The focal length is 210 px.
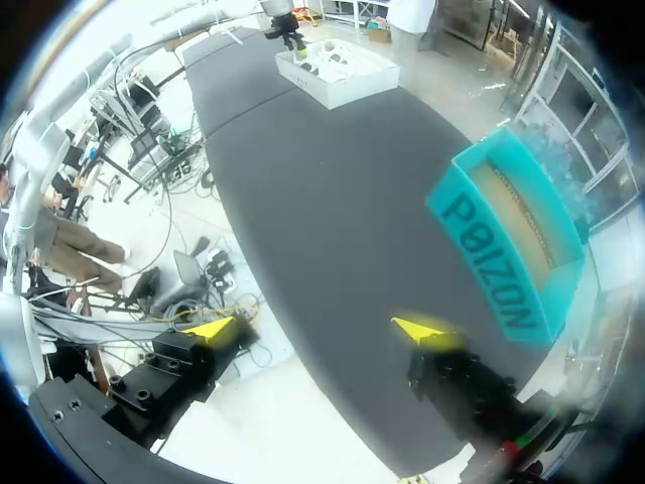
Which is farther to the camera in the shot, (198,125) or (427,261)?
(198,125)

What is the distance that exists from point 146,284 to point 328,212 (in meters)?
1.063

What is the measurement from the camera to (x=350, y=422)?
32.3cm

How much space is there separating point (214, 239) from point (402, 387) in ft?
4.507

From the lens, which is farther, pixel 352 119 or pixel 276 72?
pixel 276 72

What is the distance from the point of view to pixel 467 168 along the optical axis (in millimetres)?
395

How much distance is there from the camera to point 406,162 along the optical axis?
0.467 m

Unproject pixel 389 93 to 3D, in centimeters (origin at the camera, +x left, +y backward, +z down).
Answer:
(-24.9, -55.2, -50.9)

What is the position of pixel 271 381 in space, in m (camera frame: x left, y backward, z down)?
(0.253, -1.025, 0.789)

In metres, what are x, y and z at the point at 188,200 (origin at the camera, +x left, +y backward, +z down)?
(1.029, -1.488, -0.361)

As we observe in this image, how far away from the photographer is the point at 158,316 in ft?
3.100

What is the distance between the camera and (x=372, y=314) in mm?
385

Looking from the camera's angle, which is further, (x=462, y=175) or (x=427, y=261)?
(x=427, y=261)

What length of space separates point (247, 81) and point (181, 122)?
164.4 cm

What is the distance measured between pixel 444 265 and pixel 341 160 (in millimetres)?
341

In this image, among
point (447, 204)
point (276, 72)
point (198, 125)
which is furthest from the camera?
point (198, 125)

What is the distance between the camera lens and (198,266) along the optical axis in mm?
1155

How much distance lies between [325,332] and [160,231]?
5.658 feet

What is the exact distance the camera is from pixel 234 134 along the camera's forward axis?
57.6 centimetres

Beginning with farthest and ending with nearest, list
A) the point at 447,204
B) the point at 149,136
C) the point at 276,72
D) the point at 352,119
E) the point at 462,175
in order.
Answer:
1. the point at 149,136
2. the point at 276,72
3. the point at 352,119
4. the point at 447,204
5. the point at 462,175

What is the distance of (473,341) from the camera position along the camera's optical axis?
0.332 m

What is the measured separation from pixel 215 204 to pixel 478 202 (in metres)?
1.553

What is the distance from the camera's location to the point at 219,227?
1366mm
